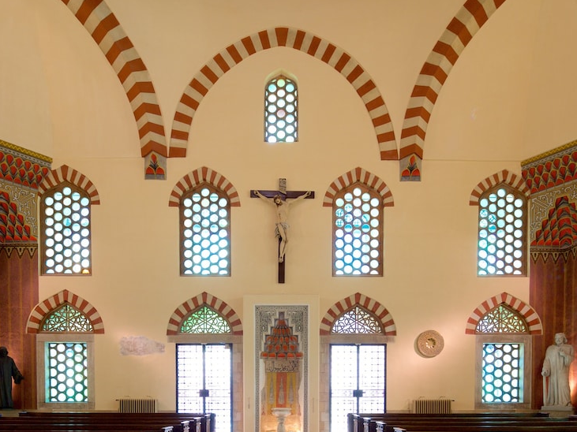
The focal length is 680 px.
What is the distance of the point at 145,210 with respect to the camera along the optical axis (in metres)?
16.8

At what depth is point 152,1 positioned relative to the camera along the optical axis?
15.2m

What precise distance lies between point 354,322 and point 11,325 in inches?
326

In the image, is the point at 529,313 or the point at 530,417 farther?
the point at 529,313

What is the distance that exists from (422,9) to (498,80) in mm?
2685

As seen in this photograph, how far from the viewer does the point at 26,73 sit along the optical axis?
1579cm

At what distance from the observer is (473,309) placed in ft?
55.0

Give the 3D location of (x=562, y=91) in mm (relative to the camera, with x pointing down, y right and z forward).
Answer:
(-2850, 6237, 15607)

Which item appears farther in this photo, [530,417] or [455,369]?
[455,369]

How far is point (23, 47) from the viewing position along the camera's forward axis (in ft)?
50.6

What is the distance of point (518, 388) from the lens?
1680 centimetres

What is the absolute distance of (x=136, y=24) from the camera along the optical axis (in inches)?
610

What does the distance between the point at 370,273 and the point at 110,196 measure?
6708 mm

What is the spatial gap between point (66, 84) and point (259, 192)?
5.30 m

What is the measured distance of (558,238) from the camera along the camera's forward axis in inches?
648

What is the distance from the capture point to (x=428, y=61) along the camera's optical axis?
16338 mm

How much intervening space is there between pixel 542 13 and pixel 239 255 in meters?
8.88

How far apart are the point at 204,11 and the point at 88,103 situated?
3674 millimetres

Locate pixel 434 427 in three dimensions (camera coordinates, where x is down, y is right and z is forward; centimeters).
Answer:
(346, 238, 1119)

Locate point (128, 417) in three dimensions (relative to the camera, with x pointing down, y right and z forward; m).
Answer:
(3.72, -2.96, 12.57)

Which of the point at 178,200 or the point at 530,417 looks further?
the point at 178,200
